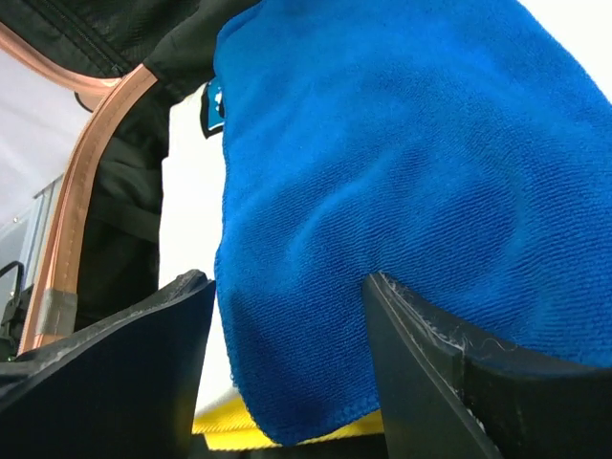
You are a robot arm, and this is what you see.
> I want to know how far the point at 354,80 is from the camera. Reply in plain English.
The distance between the lens and the point at 354,80 is 18.5 cm.
> How far away from the viewer does the point at 459,332 sit? Reply in plain English.
The point at 459,332 appears at a camera distance of 8.9 cm.
> The point at 338,422 — depth? Reply in plain English.
From the viewpoint of this photo, the point at 338,422 is 13.5 cm away.
> Which is nearer to us in this shot, the point at 317,152 or the point at 385,368? Reply in plain English.
In the comparison between the point at 317,152 and the point at 385,368, the closer to the camera is the point at 385,368.
> Report the depth value at the point at 82,271. Reply in plain English.
From the lens, the point at 82,271 is about 29.9 cm away.
> Camera-to-point at 559,51 range? Reply in plain English.
The point at 559,51 appears at a camera distance of 13.3 cm.
